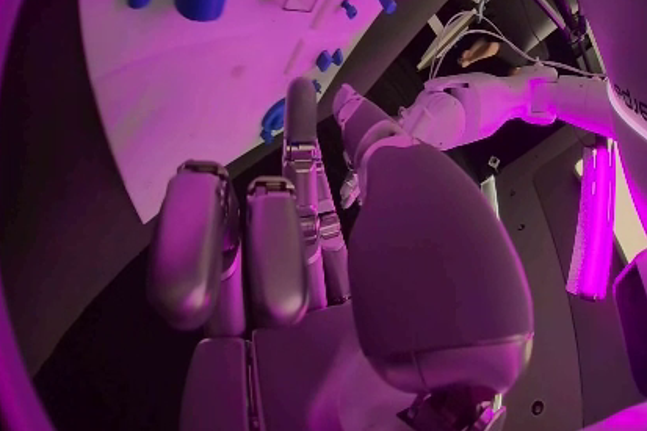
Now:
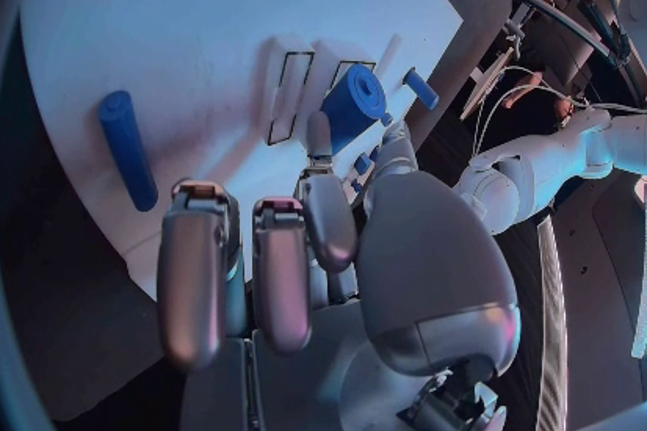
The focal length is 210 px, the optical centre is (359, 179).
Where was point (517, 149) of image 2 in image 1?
[467, 79]
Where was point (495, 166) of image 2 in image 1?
[447, 90]
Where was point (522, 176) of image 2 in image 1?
[470, 102]
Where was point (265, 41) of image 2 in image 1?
out of view
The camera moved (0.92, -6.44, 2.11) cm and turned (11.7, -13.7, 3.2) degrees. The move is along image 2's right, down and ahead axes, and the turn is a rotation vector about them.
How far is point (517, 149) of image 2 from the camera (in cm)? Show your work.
In image 1: (467, 79)
Lens distortion: too large to triangulate
Depth ≈ 29.8 cm
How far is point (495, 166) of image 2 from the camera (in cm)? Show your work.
In image 1: (447, 90)
Lens distortion: too large to triangulate
Depth ≈ 31.7 cm
